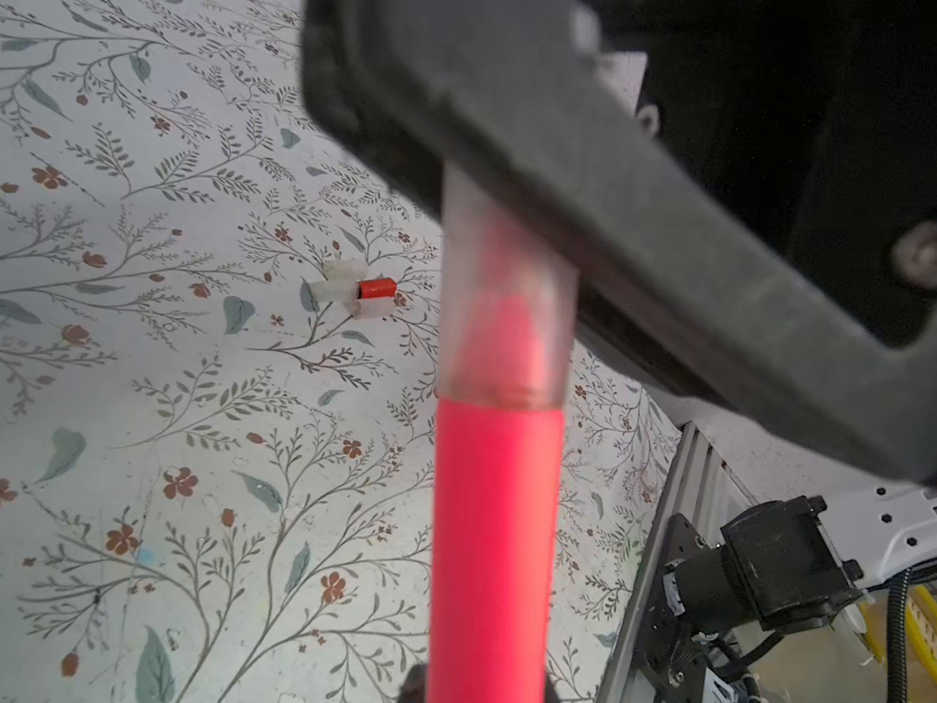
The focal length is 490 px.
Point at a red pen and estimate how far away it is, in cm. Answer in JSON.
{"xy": [509, 285], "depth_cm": 5.1}
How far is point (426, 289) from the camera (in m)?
0.480
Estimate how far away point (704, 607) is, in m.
0.425
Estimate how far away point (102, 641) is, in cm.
20.8
